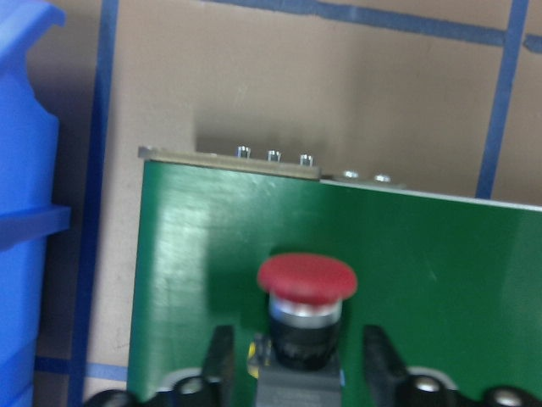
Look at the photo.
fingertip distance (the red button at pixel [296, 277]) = 32 millimetres
